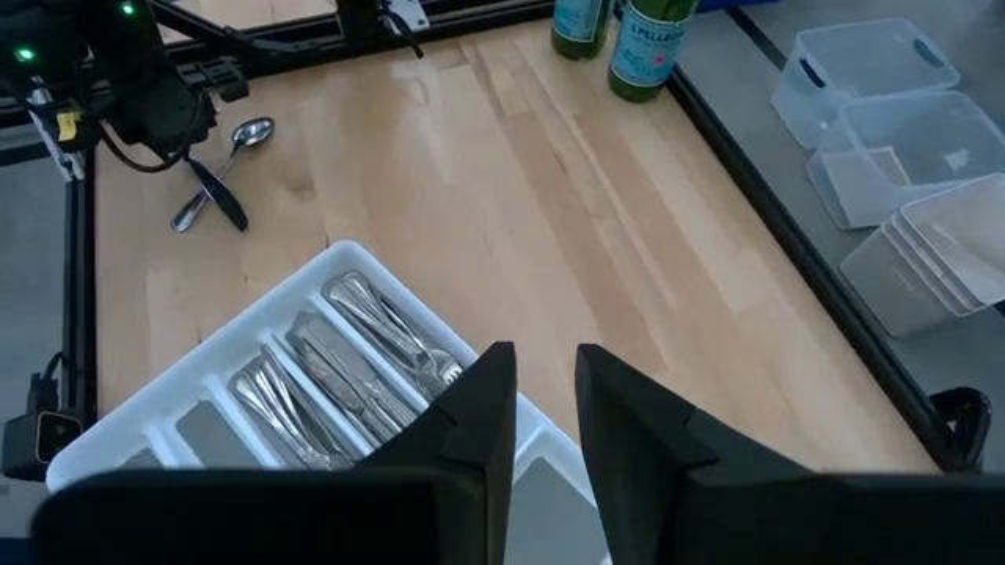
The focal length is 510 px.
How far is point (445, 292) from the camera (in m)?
0.540
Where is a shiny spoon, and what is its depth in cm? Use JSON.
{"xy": [256, 131], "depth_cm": 62.9}
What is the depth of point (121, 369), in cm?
49.1
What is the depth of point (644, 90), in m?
0.660
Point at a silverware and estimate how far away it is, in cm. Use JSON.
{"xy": [267, 391], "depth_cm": 46.9}
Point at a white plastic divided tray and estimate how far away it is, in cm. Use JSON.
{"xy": [179, 426], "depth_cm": 45.1}
